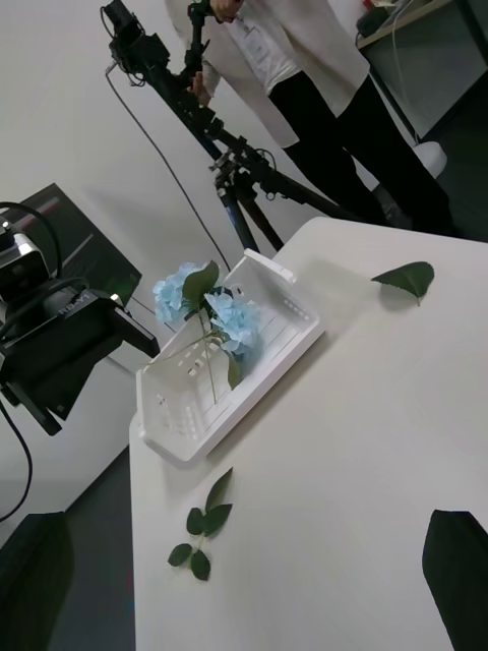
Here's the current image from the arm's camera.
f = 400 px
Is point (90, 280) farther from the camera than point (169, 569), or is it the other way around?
Point (90, 280)
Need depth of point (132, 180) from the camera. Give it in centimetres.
222 cm
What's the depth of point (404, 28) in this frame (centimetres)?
216 cm
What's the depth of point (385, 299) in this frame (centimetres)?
62 cm
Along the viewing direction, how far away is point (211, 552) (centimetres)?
55 cm
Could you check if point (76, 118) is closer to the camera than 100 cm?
No
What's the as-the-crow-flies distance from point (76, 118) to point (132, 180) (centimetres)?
40 cm
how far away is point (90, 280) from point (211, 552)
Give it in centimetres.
161 cm
